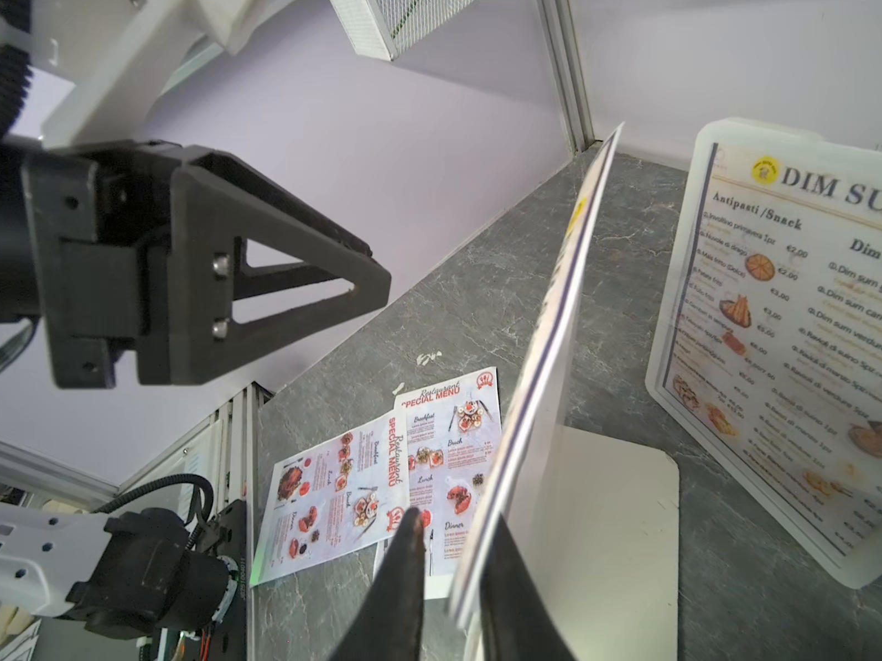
Q1. How far in front of the end effector tip, along its axis, is the dim sum inn menu at pixel (x=812, y=367)?
Options: 3.1 cm | 10.6 cm | 19.6 cm | 5.7 cm
A1. 10.6 cm

Q2. Can you see if the dim sum inn menu at pixel (x=812, y=367) is left of the fingertips?
Options: No | Yes
A2. No

